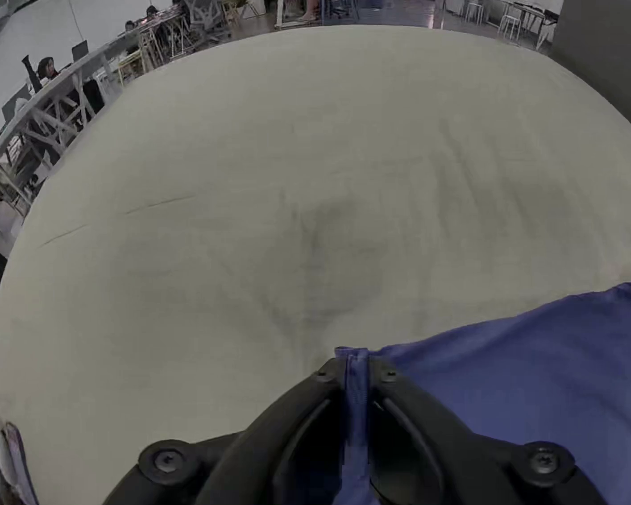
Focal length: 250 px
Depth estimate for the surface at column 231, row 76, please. 49.6 centimetres.
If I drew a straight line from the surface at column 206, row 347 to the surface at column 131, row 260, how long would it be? 15.2 centimetres.
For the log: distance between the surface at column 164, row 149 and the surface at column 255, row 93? 19.3 centimetres.
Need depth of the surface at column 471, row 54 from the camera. 48.2 centimetres.
